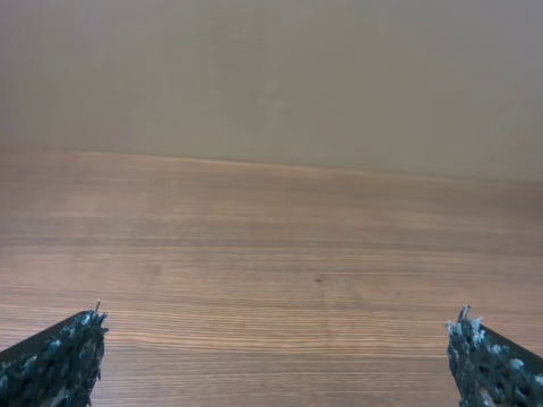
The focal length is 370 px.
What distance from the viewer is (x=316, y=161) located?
2.087 ft

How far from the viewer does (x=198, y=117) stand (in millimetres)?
592

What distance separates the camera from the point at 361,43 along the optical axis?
1.787 ft

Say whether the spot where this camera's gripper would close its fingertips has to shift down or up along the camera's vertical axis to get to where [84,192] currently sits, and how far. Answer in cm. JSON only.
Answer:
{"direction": "up", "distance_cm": 4.8}

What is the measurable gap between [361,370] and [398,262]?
162mm

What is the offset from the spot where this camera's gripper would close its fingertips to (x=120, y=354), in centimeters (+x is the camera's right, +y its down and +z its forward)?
(-11.8, 8.2, 18.8)

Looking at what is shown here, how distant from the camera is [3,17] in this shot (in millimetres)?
515

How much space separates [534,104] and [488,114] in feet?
0.257

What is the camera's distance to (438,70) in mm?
567

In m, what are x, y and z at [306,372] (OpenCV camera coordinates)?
(0.027, 0.131, 0.283)

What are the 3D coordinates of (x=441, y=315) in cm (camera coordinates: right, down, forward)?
(16.5, 10.9, 34.9)

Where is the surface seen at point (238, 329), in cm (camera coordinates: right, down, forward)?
(-2.8, 10.8, 31.4)

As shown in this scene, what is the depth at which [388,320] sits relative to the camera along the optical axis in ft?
1.110

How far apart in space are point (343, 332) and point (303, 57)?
0.408 meters

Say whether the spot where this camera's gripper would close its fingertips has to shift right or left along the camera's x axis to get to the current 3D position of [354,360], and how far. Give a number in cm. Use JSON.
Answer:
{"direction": "right", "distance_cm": 6.6}

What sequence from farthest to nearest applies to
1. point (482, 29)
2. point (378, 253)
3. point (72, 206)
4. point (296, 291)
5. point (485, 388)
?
point (482, 29), point (72, 206), point (378, 253), point (296, 291), point (485, 388)

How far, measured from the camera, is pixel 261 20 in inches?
20.74

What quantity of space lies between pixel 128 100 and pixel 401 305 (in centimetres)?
48.8

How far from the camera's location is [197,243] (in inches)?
16.39

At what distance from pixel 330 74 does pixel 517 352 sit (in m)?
0.546

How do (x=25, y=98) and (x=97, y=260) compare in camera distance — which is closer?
(x=97, y=260)

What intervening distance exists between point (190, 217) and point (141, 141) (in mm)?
219

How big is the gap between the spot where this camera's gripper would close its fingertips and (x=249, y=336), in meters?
0.229

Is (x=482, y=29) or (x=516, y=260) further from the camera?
(x=482, y=29)

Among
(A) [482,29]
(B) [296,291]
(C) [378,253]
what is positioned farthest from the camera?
(A) [482,29]

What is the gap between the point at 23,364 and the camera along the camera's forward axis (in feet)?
0.224
